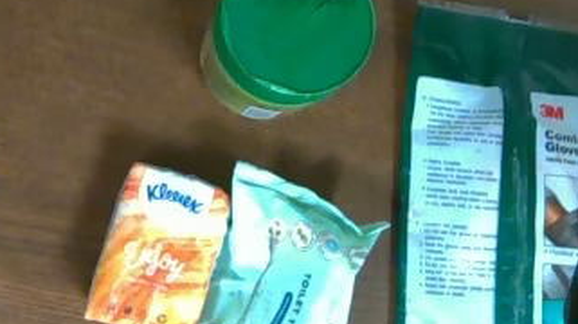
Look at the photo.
In the frame, the pack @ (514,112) relative to the orange box @ (170,222) is on the right.
In image terms, the vertical direction the orange box @ (170,222) must move to reach the pack is up.
